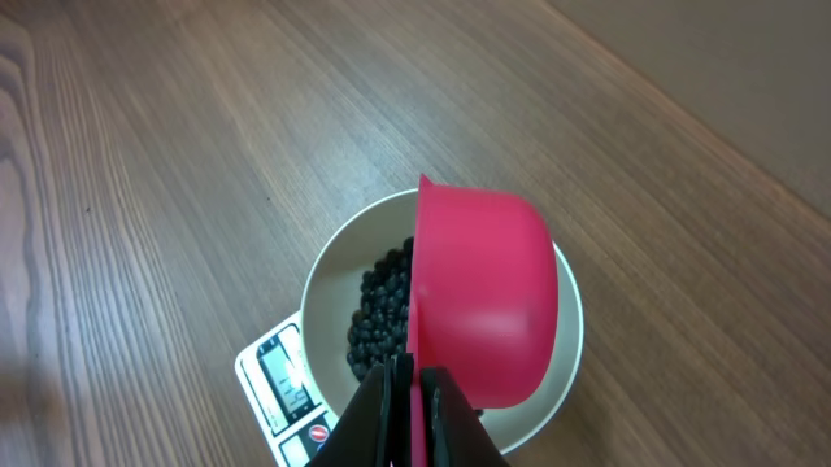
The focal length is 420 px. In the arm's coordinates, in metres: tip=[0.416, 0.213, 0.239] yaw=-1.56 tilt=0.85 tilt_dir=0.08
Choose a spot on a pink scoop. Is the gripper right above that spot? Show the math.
Pink scoop: pixel (483, 296)
Where the gripper would land: (410, 387)
Offset right in the image ≈ 0.020 m
Offset up in the image ≈ 0.028 m
Image right, in the arm's axes = (cos(yaw), sin(yaw)) = (cos(-1.56), sin(-1.56)) = (0.011, -1.000)
Image up, in the arm's axes = (-sin(yaw), cos(yaw)) = (1.000, 0.011)
Move = offset right × image right + offset up × image up = 0.020 × (0.011, -1.000) + 0.028 × (1.000, 0.011) = (0.028, -0.020) m
Target = tip + move = (0.416, 0.213) + (0.028, -0.020) = (0.444, 0.193) m
Length of the move = √(0.028² + (-0.020)²) = 0.034 m
Lined up (within 0.02 m)? 0.034 ≥ 0.02, so no
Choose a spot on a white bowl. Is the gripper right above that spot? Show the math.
White bowl: pixel (379, 227)
Where the gripper would land: (410, 387)
Offset right in the image ≈ -0.036 m
Offset up in the image ≈ 0.117 m
Image right, in the arm's axes = (cos(yaw), sin(yaw)) = (cos(-1.56), sin(-1.56)) = (0.011, -1.000)
Image up, in the arm's axes = (-sin(yaw), cos(yaw)) = (1.000, 0.011)
Move = offset right × image right + offset up × image up = -0.036 × (0.011, -1.000) + 0.117 × (1.000, 0.011) = (0.117, 0.037) m
Target = tip + move = (0.416, 0.213) + (0.117, 0.037) = (0.533, 0.250) m
Length of the move = √(0.117² + 0.037²) = 0.123 m
Lined up (within 0.02 m)? 0.123 ≥ 0.02, so no
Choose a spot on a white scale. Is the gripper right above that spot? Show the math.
White scale: pixel (295, 419)
Where the gripper would land: (410, 387)
Offset right in the image ≈ -0.104 m
Offset up in the image ≈ -0.008 m
Image right, in the arm's axes = (cos(yaw), sin(yaw)) = (cos(-1.56), sin(-1.56)) = (0.011, -1.000)
Image up, in the arm's axes = (-sin(yaw), cos(yaw)) = (1.000, 0.011)
Move = offset right × image right + offset up × image up = -0.104 × (0.011, -1.000) + (-0.008) × (1.000, 0.011) = (-0.009, 0.104) m
Target = tip + move = (0.416, 0.213) + (-0.009, 0.104) = (0.407, 0.317) m
Length of the move = √((-0.009)² + 0.104²) = 0.104 m
Lined up (within 0.02 m)? 0.104 ≥ 0.02, so no
